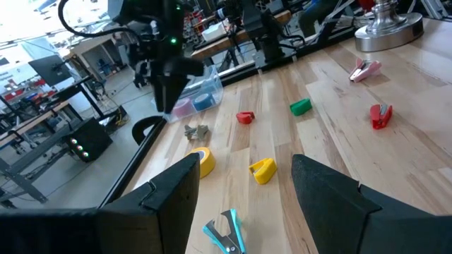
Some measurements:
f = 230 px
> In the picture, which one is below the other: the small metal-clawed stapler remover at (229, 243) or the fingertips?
In the picture, the small metal-clawed stapler remover at (229, 243) is below the fingertips.
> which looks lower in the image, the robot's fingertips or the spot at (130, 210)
In the image, the spot at (130, 210) appears lower than the robot's fingertips.
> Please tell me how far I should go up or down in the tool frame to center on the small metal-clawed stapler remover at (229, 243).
The small metal-clawed stapler remover at (229, 243) is 150 mm down.
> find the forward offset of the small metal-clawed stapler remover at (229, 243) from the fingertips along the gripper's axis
I'd say 98 mm.
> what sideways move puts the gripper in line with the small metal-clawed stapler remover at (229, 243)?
For the small metal-clawed stapler remover at (229, 243): 8 mm to the left.
